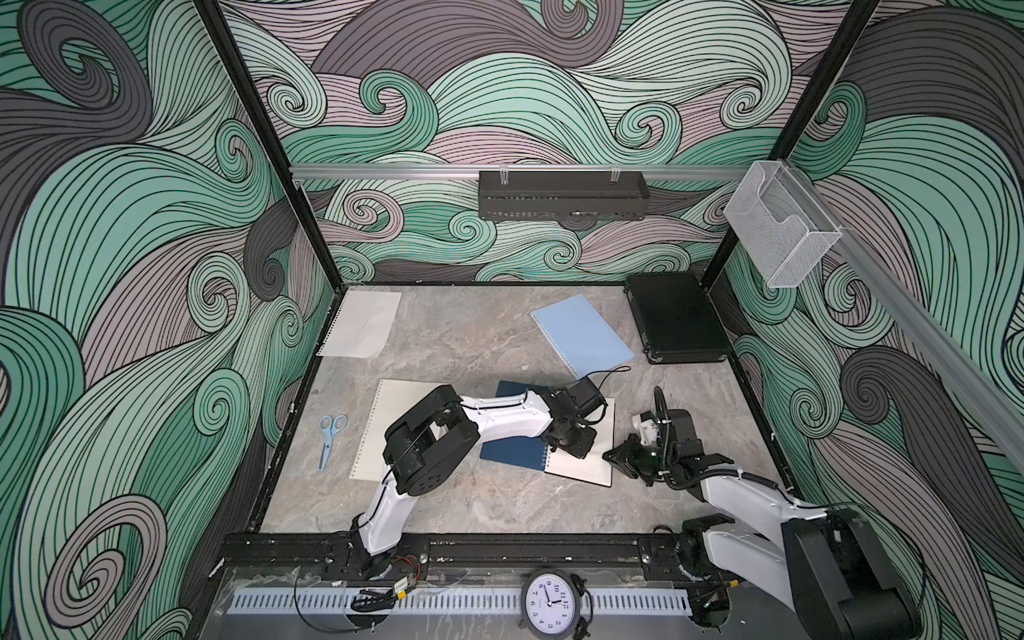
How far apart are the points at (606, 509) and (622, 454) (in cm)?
13.1
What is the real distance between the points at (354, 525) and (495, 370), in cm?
49.4
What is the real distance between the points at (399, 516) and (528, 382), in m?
0.488
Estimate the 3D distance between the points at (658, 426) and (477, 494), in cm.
40.2
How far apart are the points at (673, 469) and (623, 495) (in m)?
0.196
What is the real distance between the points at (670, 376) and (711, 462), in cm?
39.7
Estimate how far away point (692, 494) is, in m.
0.651
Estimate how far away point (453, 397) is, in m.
0.534
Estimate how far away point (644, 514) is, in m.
0.807
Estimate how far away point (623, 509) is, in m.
0.812
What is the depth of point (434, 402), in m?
0.518
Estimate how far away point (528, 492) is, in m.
0.834
